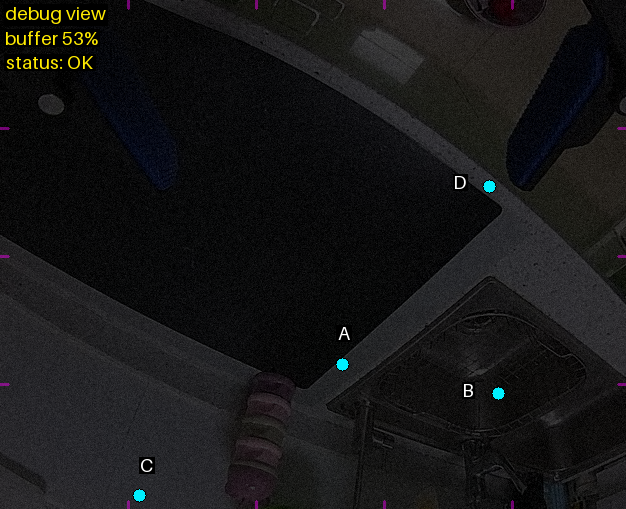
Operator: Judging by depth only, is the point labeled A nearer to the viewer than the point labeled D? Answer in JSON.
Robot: {"answer": false}
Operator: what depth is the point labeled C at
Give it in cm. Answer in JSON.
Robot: {"answer_cm": 48.0}
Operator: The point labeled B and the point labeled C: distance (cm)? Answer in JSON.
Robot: {"answer_cm": 69.9}
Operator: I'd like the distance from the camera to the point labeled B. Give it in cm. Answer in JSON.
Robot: {"answer_cm": 71.5}
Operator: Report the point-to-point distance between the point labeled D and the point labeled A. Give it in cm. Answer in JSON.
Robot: {"answer_cm": 35.7}
